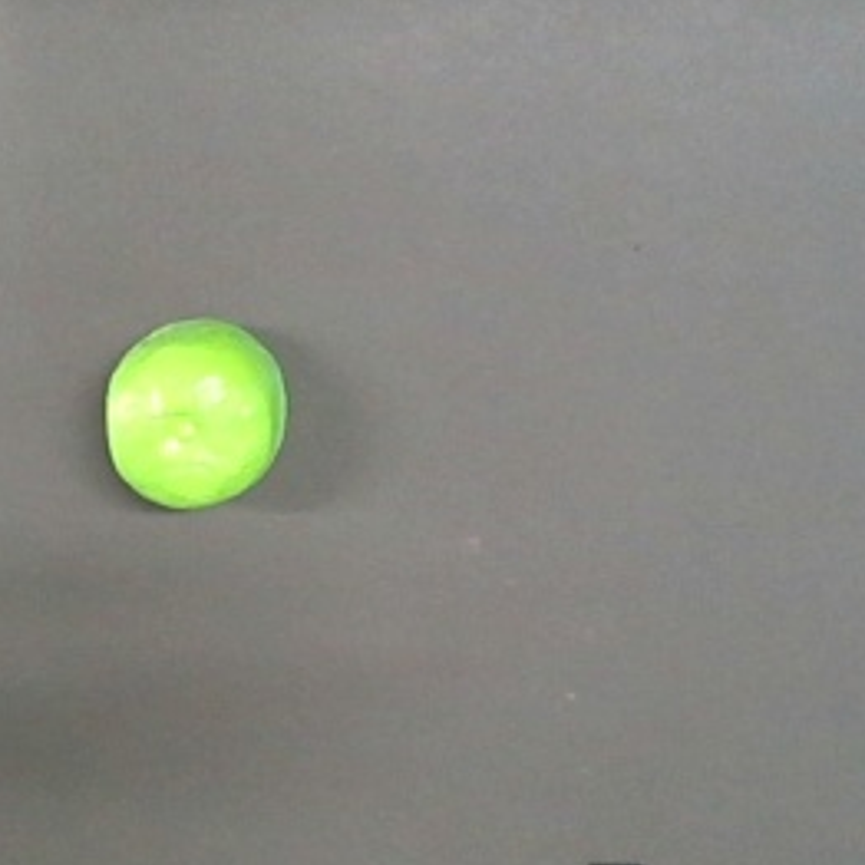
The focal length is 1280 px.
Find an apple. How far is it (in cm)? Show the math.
Position in the image: (199, 414)
Edge pixels: (182, 321), (209, 507)
Size in the image = √((209 − 182)² + (507 − 321)²) = 188 px
Real size ≈ 7.5 cm
Distance = focal length × real size / size in the image = 1280 × 7.5 / 188 = 51.1 cm
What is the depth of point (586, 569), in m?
0.577
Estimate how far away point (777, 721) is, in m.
0.589
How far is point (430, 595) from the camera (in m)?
0.583
